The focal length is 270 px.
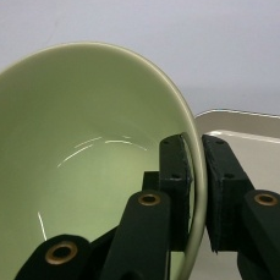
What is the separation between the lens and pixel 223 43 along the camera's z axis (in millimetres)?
260

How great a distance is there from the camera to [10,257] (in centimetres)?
15.5

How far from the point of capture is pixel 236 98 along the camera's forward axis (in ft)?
0.718

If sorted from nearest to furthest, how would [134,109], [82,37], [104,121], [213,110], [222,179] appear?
[222,179], [134,109], [104,121], [213,110], [82,37]

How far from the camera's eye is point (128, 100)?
150 millimetres

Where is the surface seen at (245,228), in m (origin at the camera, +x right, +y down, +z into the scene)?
(0.029, 0.024, 0.070)

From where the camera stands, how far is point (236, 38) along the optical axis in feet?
0.843

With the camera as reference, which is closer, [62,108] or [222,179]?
[222,179]

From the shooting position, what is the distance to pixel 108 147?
0.177 m

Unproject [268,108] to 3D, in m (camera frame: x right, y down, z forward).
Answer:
(0.103, -0.026, 0.204)

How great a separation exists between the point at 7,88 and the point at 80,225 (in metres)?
0.091

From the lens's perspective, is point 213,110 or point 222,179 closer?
point 222,179

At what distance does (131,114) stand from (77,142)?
0.150 ft

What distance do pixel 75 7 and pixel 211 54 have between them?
9.94 inches

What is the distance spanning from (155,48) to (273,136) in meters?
0.165

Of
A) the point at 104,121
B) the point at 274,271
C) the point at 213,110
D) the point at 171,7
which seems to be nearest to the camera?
the point at 274,271

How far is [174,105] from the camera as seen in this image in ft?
0.331

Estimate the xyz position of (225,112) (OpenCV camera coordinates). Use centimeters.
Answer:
(6.4, -2.0, 19.4)

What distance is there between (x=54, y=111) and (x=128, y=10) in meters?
0.241

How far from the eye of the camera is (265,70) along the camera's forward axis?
0.224 meters

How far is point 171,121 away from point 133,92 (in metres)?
0.032

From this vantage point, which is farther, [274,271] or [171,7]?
[171,7]

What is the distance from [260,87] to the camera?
0.216 metres
